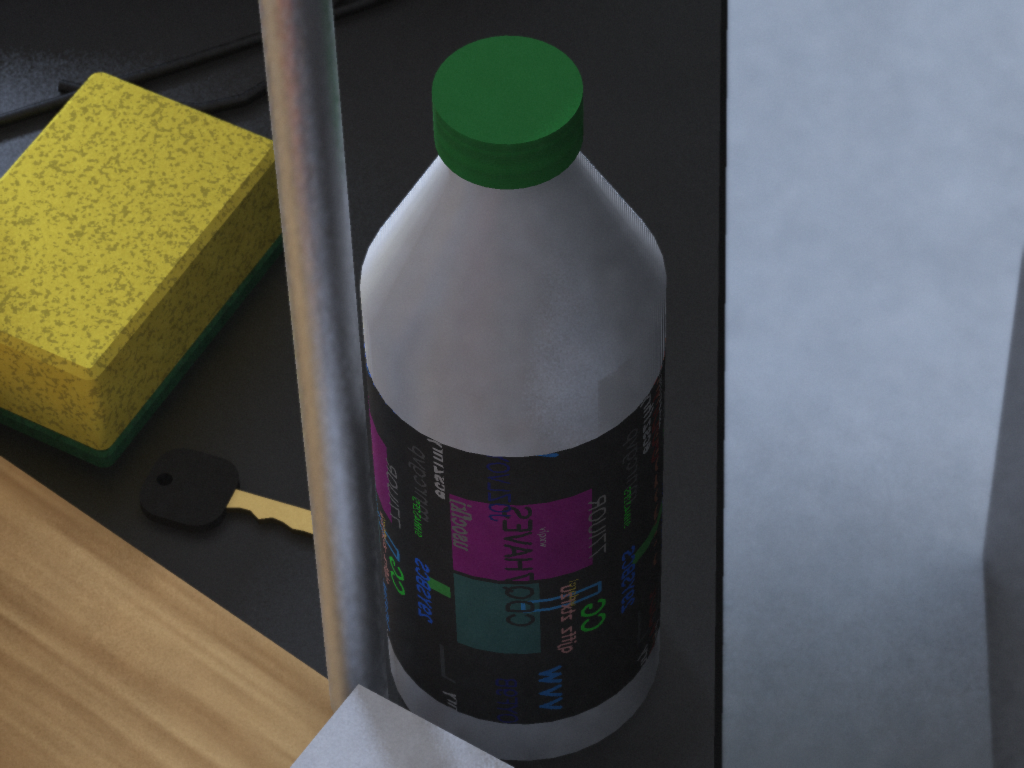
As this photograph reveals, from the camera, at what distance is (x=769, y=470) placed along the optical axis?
1.912 metres

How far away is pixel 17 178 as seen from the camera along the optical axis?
0.916 metres

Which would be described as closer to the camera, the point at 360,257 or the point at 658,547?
the point at 658,547

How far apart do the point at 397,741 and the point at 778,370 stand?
1186mm

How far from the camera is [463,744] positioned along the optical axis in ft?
2.574

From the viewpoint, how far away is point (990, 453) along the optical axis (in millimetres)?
1917

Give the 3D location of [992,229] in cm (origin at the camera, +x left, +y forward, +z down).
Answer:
(-26.7, 201.8, -8.6)

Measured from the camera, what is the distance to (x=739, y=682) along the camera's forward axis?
71.90 inches

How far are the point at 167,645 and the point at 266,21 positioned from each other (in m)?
0.228

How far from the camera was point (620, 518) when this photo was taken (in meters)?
0.789

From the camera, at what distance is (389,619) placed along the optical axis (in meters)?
0.841

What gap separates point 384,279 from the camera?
75.3cm

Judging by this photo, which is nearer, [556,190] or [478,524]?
[556,190]

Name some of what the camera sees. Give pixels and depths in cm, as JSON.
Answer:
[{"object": "sponge", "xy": [124, 260], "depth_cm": 89.8}]

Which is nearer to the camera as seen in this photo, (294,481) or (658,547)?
(658,547)

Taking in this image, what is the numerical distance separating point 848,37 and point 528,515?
54.16 inches

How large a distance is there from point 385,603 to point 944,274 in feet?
3.912

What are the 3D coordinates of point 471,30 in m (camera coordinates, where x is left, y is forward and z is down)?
(0.011, 0.999, -0.097)
